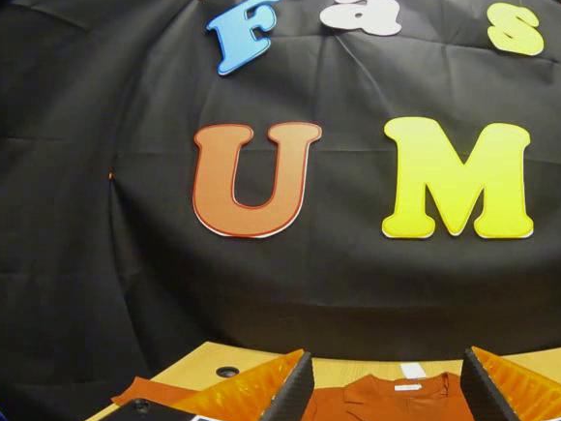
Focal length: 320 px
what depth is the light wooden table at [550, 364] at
16.7 inches
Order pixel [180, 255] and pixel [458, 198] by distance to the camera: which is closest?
Pixel [458, 198]
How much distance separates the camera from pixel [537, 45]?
20.6 inches
